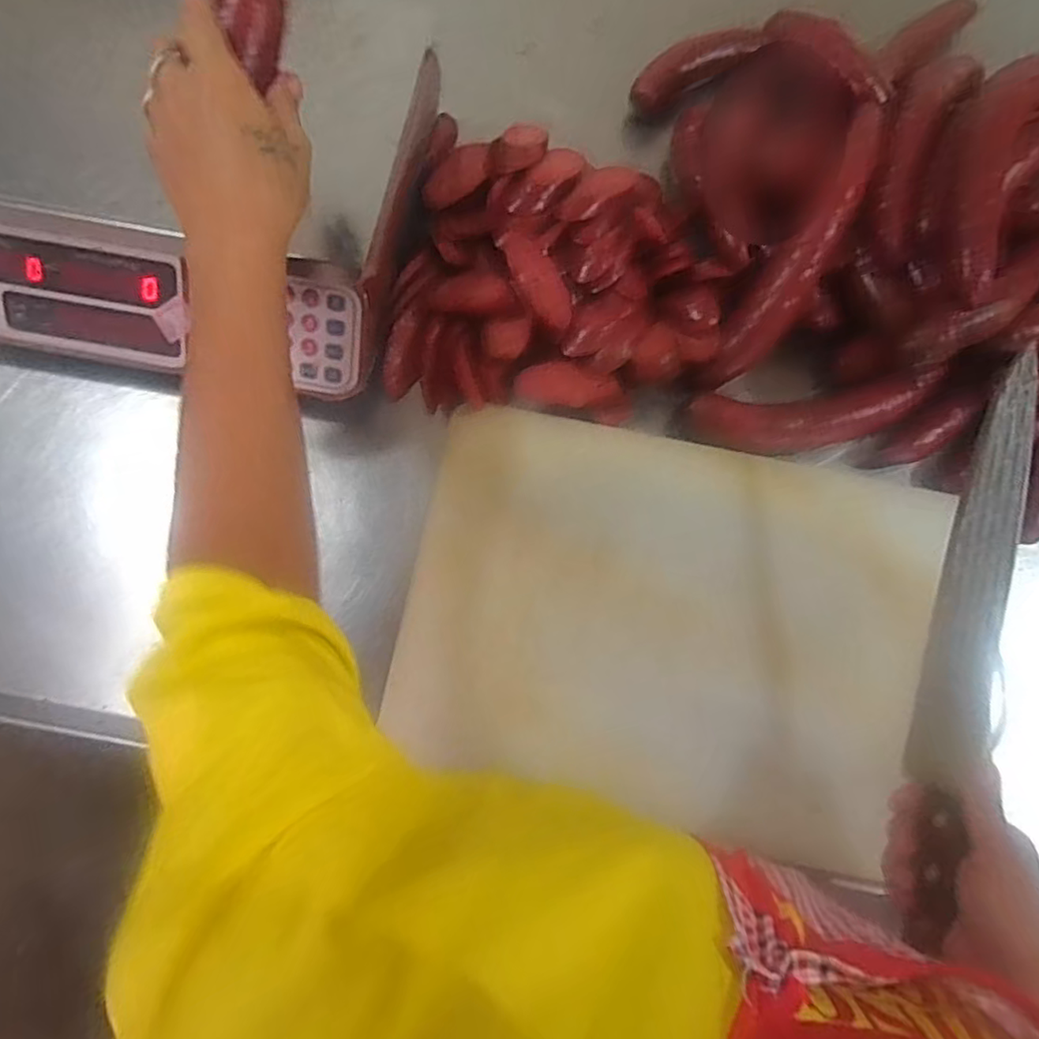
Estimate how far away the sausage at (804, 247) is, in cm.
50.6
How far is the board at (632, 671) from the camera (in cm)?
46.7
